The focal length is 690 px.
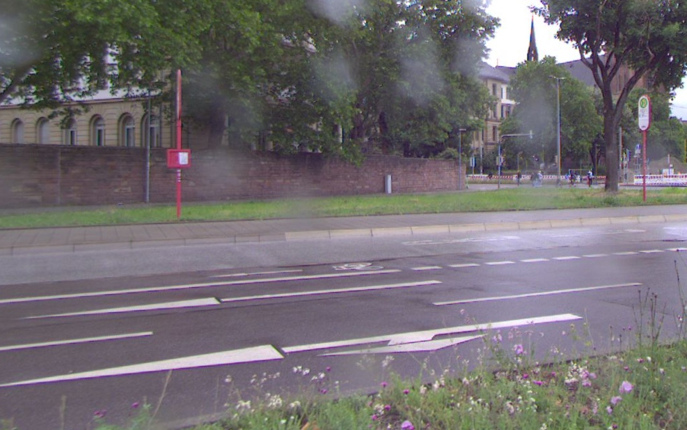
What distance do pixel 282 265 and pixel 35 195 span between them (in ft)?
63.7

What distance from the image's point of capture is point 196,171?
32414mm

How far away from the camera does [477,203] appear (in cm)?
2032

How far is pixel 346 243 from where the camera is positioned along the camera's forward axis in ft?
51.3

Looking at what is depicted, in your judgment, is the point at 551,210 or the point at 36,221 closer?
the point at 36,221

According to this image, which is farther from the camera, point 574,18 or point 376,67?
point 376,67

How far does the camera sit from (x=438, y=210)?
61.9ft

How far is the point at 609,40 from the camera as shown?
27415 mm

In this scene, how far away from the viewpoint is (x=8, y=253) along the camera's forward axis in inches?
533

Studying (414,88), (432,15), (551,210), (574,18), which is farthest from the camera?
(432,15)

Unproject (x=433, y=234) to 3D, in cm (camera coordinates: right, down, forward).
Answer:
(209, 44, 1572)

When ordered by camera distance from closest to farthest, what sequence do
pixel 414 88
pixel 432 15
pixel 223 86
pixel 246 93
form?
1. pixel 223 86
2. pixel 246 93
3. pixel 414 88
4. pixel 432 15

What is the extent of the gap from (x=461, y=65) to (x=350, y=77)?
23.9 feet

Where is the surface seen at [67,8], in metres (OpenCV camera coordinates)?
(-8.90, -6.49, 23.43)

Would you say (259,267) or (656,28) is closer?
(259,267)

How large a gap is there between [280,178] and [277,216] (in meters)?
18.8

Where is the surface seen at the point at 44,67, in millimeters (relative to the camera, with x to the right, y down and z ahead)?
(-13365, -6488, 32888)

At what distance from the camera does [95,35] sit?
25209 mm

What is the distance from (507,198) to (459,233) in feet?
21.7

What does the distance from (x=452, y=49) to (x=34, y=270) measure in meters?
34.6

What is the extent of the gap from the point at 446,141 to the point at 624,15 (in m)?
32.4

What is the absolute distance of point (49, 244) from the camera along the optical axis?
13866 millimetres

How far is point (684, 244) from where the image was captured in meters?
12.4
